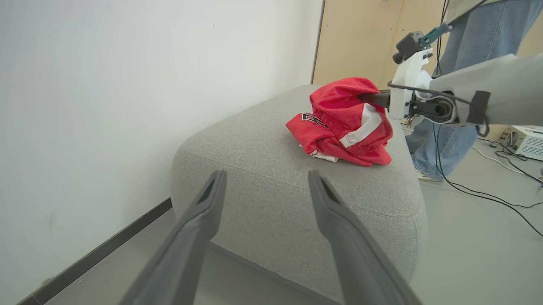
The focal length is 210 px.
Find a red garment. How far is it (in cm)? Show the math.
Position in the image: (344, 132)
Edge pixels: (289, 121), (388, 121)
Apparent size = 388 − 289 = 99 px
True size ≈ 19.2 cm
Depth = focal length × true size ÷ apparent size = 210 × 19.2 ÷ 99 = 40.7 cm
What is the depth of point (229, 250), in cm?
56.0
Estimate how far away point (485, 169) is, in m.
1.203
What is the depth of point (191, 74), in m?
0.697
